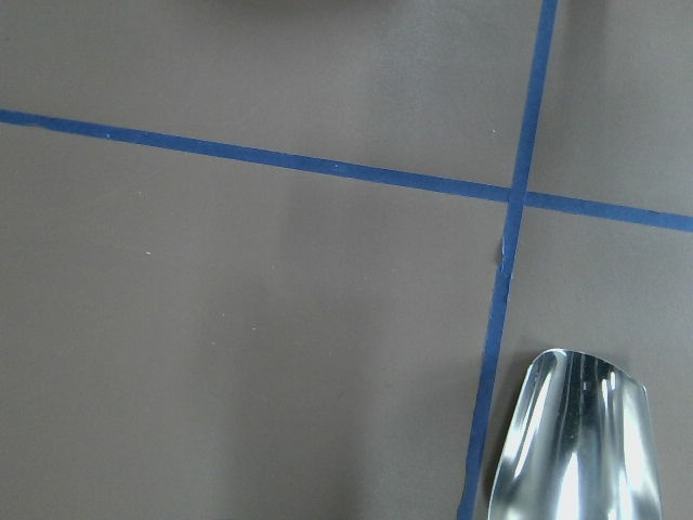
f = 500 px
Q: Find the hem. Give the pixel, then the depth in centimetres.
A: This photo doesn't show any hem.
Q: Between the surface at (184,441) and the surface at (236,303), how far is it? Roughly is fine.
A: I'd say 10 centimeters.
Q: Calculate the distance from the surface at (208,55) to the surface at (184,219). Roughly is fine.
A: Estimated: 12 centimeters.
Q: please estimate depth for the metal scoop
Roughly is fine.
A: Somewhere near 31 centimeters.
